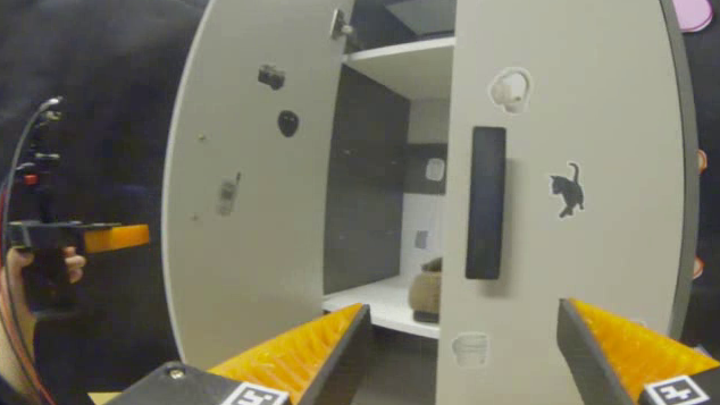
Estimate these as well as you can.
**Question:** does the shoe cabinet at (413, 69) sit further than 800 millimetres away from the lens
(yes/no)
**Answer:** no

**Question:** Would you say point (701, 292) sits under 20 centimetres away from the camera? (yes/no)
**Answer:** no

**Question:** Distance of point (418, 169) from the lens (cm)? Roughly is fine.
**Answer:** 68 centimetres

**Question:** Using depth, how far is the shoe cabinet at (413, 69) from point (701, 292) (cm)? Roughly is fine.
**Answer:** 66 centimetres

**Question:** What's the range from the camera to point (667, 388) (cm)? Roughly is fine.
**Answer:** 6 centimetres

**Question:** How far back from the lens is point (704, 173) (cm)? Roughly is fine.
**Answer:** 40 centimetres

